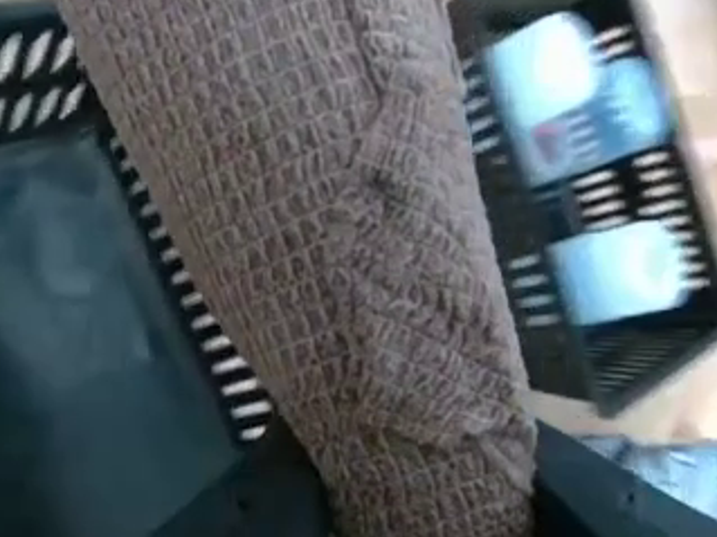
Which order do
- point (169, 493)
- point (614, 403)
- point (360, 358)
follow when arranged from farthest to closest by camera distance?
point (614, 403), point (169, 493), point (360, 358)

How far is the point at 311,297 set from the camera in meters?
0.072

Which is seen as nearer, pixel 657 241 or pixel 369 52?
pixel 369 52

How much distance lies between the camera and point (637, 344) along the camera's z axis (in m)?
0.288

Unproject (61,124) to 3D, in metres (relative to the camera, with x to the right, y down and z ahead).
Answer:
(-0.080, -0.039, 0.194)

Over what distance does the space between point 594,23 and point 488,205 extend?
0.102 m

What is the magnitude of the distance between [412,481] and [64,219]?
0.495 feet

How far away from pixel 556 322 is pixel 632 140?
81 millimetres

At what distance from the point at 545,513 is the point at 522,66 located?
19.9cm

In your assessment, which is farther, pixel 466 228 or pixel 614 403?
pixel 614 403

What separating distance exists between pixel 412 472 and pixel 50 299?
0.143 meters

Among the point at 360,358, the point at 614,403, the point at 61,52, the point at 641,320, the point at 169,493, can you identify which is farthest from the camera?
the point at 641,320

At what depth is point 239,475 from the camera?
7.6cm

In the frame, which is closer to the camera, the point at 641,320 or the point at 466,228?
the point at 466,228

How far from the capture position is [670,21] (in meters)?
0.441

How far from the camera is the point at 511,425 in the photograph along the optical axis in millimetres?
77

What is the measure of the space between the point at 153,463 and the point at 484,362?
145mm

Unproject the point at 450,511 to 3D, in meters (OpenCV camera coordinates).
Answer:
(0.009, 0.025, 0.075)

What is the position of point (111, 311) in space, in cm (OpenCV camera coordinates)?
(-6.8, 1.2, 19.7)

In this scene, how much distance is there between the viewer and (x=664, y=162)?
31.1cm

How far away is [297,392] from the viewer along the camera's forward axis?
0.075 meters

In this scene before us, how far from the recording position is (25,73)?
0.535 feet

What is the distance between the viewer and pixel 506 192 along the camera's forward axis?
24.6cm
